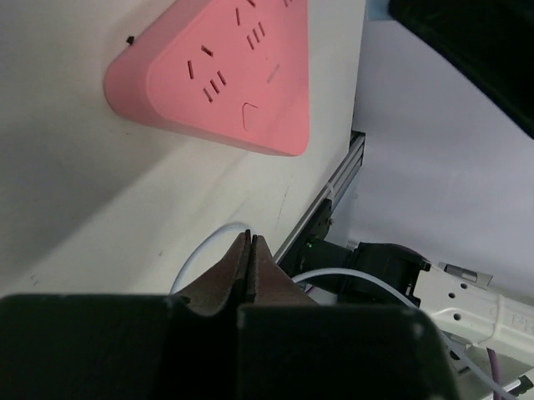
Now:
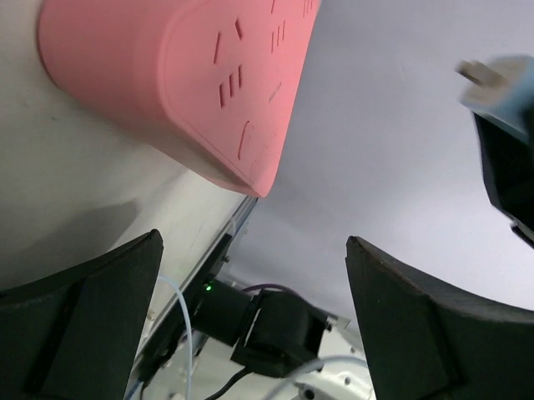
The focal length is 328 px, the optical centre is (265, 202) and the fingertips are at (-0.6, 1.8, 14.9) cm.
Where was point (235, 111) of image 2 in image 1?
[226, 100]
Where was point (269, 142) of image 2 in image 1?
[283, 112]
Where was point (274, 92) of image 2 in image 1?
[271, 74]
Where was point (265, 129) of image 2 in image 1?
[273, 103]
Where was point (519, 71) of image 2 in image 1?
out of view
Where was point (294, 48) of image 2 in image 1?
[284, 34]
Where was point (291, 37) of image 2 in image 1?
[276, 28]
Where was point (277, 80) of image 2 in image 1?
[271, 64]
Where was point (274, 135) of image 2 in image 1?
[290, 104]
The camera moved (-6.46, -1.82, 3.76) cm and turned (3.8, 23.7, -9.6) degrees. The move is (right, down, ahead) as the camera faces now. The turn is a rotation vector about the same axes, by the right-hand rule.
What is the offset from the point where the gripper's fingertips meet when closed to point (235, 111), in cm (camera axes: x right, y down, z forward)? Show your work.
In image 1: (226, 100)
Lens distortion: small
Corrected for the turn = (226, 100) rotated by (-3.8, -23.7, 9.6) degrees = (95, 94)
Parallax in x = 95 - 235 = -140 px
Pixels from centre = 95 - 265 = -170 px
Depth = (focal length * move right - pixels from centre * move ahead) / parallax = (328 * (-6.46) - (-170) * 3.76) / (-140) = (-2118.88 - (-639.2)) / (-140) = -1479.68 / (-140) = 10.6 cm
Right of the camera = (x - centre x) * depth / focal length = (235 - 265) * 10.6 / 328 = -1.0 cm
Down from the camera = (y - centre y) * depth / focal length = (111 - 202) * 10.6 / 328 = -2.9 cm
From the fingertips = (right, down, depth) - fingertips = (-1.0, -2.9, 10.6) - (-0.6, 1.8, 14.9) = (-0.4, -4.7, -4.3) cm
Between the fingers? no
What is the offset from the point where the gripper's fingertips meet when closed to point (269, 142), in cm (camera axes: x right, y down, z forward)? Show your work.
In image 1: (283, 112)
Lens distortion: small
Corrected for the turn = (283, 112) rotated by (-3.8, -23.7, 9.6) degrees = (158, 123)
Parallax in x = 158 - 269 = -111 px
Pixels from centre = 158 - 265 = -107 px
Depth = (focal length * move right - pixels from centre * move ahead) / parallax = (328 * (-6.46) - (-107) * 3.76) / (-111) = (-2118.88 - (-402.32)) / (-111) = -1716.56 / (-111) = 15.5 cm
Right of the camera = (x - centre x) * depth / focal length = (269 - 265) * 15.5 / 328 = 0.2 cm
Down from the camera = (y - centre y) * depth / focal length = (142 - 202) * 15.5 / 328 = -2.8 cm
From the fingertips = (right, down, depth) - fingertips = (0.2, -2.8, 15.5) - (-0.6, 1.8, 14.9) = (0.8, -4.6, 0.6) cm
Between the fingers? no
